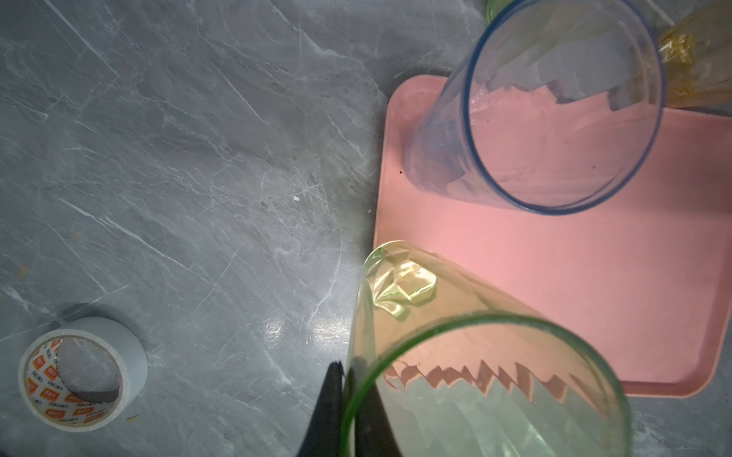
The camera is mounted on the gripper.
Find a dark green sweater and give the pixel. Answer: I can't see the dark green sweater here.
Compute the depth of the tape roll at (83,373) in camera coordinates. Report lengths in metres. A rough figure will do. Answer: 0.25 metres
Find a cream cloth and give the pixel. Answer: I don't see the cream cloth anywhere in the frame.
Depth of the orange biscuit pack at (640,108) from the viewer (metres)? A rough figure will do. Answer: This photo doesn't show any orange biscuit pack.
